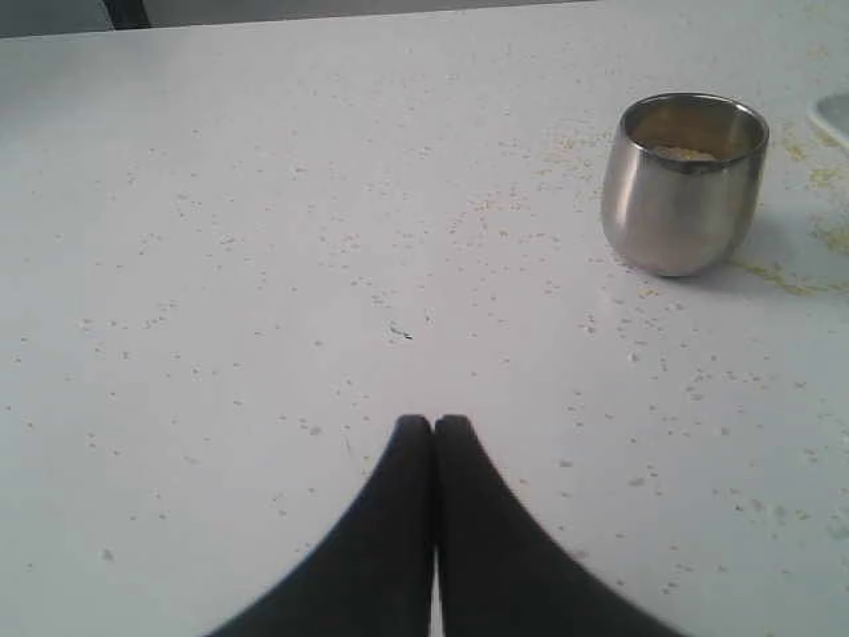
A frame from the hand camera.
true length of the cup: 96 mm
